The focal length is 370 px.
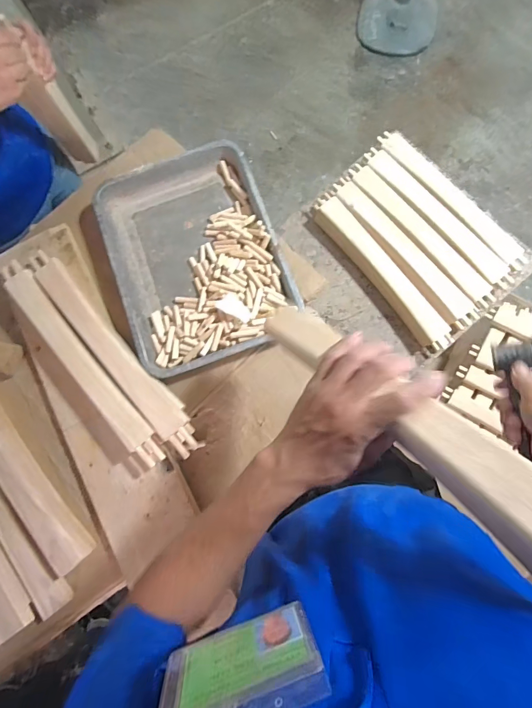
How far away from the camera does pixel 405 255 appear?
2.551ft

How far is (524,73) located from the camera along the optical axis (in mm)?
1608

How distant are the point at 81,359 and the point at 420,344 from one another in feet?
2.118

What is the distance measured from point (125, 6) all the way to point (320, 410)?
2264mm

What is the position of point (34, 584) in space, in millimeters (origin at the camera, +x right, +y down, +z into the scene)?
(-376, 376, 598)

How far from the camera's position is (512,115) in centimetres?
154.0

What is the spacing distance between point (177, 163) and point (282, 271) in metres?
0.302

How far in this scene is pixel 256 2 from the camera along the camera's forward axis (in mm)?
1682

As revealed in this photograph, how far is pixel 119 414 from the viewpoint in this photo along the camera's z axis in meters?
0.583

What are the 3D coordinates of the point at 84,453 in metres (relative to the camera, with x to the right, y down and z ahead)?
(-0.314, 0.172, 0.635)

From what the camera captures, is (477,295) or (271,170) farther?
(271,170)

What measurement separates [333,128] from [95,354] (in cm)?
150.0

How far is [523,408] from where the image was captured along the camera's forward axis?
45.9cm

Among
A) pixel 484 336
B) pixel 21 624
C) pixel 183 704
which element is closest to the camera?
pixel 183 704

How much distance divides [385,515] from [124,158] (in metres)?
0.806

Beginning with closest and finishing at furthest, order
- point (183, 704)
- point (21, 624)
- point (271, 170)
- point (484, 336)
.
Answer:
point (183, 704)
point (21, 624)
point (484, 336)
point (271, 170)

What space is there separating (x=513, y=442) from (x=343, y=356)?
0.972 ft

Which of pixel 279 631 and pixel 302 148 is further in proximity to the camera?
pixel 302 148

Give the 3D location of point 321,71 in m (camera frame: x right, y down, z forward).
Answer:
(0.241, -1.228, 1.593)

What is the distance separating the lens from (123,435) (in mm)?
578

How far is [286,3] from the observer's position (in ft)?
5.424

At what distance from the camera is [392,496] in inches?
19.35
